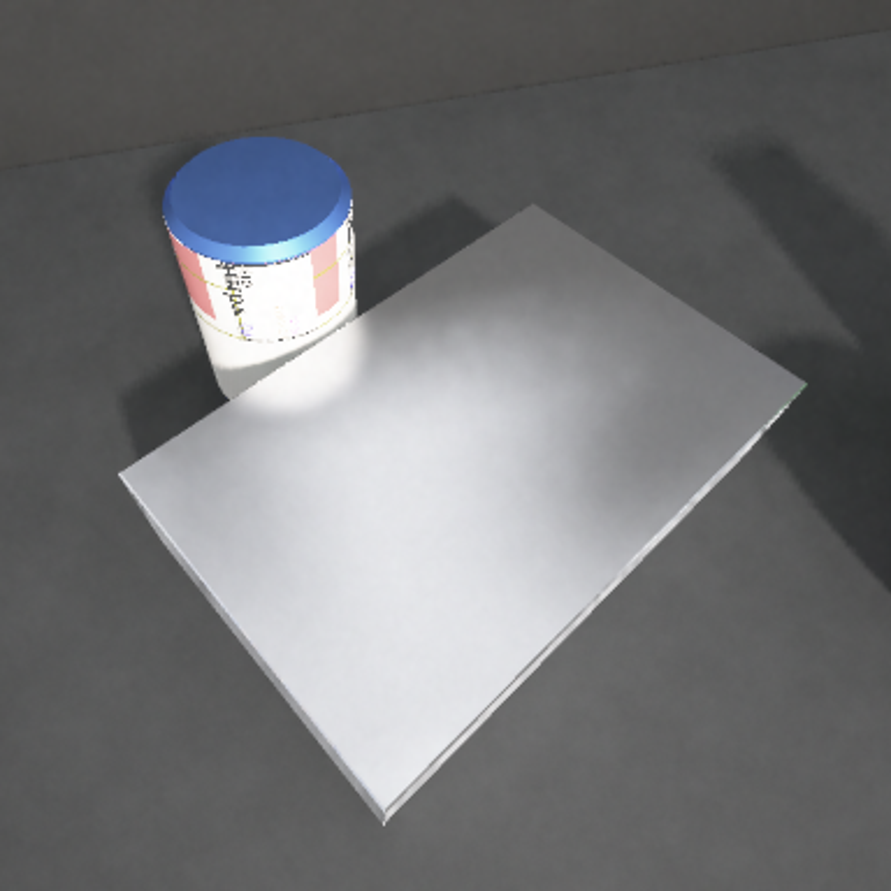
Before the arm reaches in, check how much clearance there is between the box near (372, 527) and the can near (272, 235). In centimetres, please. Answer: 0.6
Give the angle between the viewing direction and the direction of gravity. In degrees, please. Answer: 32
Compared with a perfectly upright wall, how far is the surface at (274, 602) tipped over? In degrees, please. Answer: 90
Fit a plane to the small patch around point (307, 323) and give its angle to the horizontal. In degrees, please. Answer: 90
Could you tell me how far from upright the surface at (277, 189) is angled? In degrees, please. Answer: 90
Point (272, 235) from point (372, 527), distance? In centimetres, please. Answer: 11.3
